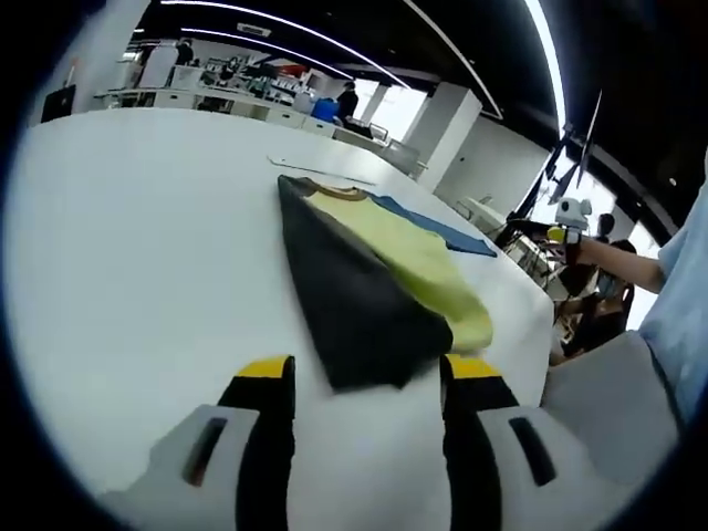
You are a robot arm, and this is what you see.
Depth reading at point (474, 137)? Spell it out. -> fourteen feet
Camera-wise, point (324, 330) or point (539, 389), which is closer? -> point (324, 330)
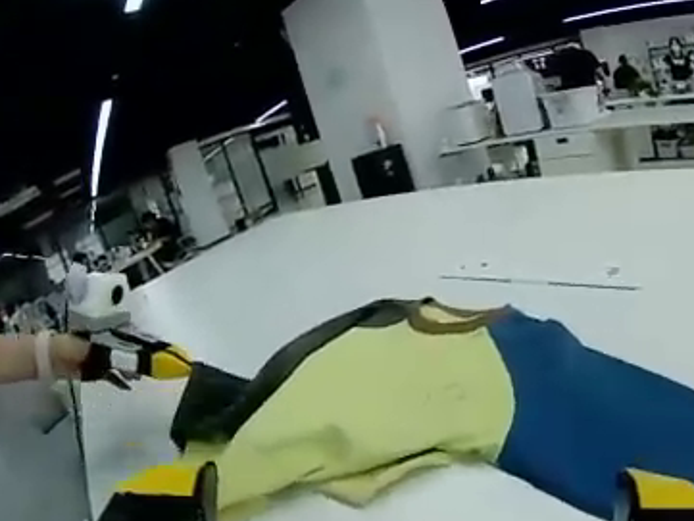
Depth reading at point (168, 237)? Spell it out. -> sixteen feet
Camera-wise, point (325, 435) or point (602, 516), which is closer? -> point (602, 516)
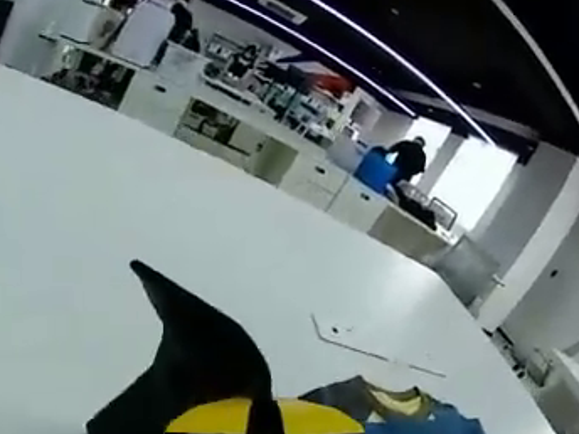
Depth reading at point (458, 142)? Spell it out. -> twenty feet
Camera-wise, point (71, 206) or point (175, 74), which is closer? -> point (71, 206)
